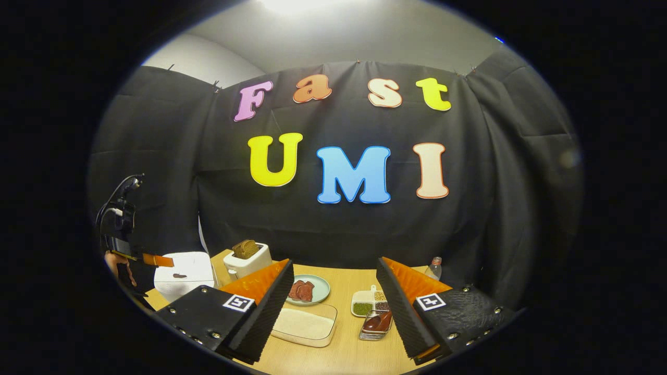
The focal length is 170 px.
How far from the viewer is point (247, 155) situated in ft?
2.708

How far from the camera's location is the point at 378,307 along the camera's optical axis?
1.388ft

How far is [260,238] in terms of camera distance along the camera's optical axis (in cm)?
85.2

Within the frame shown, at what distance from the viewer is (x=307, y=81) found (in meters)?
0.815

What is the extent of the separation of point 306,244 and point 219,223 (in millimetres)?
584

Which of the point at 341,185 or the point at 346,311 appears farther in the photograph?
the point at 341,185

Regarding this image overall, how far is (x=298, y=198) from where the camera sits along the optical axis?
0.827 meters

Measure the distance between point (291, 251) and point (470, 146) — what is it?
123.1 centimetres

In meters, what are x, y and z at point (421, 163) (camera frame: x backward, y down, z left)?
(-0.762, -0.158, -0.440)

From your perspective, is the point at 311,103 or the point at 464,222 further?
the point at 311,103

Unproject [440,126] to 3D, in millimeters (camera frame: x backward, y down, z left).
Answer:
(-751, -411, -595)

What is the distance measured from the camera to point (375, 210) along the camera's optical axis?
2.592 ft

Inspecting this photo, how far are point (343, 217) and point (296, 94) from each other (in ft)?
2.740

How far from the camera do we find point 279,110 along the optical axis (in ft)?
2.707

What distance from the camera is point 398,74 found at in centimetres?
79.3

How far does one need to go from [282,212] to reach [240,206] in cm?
26.8

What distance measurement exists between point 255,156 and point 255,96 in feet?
1.568

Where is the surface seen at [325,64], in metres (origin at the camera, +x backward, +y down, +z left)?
(-0.828, -0.967, 0.061)

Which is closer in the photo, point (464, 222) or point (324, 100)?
point (464, 222)

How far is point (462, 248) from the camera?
26.55 inches

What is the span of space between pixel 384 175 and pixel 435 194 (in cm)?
29.4
